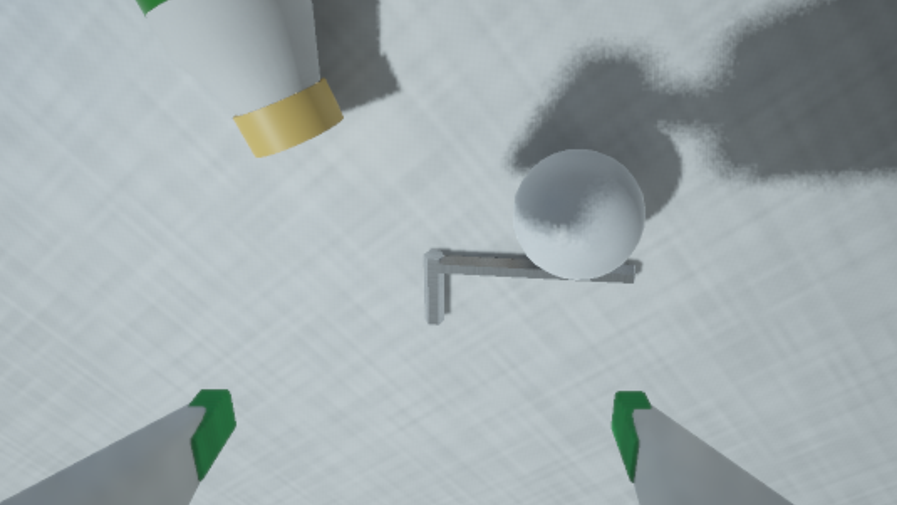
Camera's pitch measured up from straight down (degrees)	31
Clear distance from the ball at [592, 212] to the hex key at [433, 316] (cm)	1.2
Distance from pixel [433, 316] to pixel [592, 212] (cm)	9.0
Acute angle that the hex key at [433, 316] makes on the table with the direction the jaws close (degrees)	1
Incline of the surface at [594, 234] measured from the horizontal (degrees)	12
